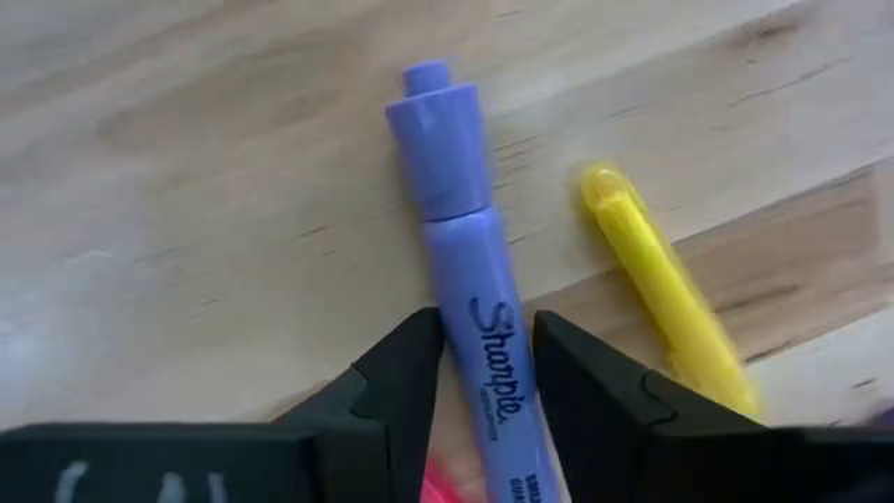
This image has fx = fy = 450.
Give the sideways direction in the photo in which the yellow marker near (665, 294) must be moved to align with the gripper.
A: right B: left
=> B: left
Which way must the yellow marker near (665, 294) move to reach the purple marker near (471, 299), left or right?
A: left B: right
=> A: left
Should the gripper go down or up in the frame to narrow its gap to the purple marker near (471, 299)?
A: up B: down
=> A: up
